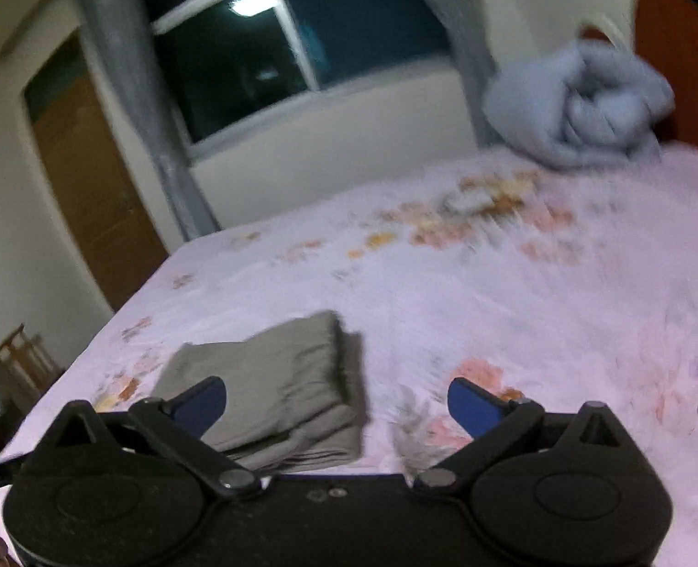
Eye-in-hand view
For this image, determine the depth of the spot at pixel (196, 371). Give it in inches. 16 in.
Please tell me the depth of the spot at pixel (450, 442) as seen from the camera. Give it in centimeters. 26 cm.
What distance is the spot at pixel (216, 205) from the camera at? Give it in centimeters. 183 cm.
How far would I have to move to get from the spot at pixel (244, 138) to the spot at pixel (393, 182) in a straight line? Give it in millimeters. 993 mm.
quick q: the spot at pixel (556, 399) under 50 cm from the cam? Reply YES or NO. YES.
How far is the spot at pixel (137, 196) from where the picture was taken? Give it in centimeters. 179 cm.
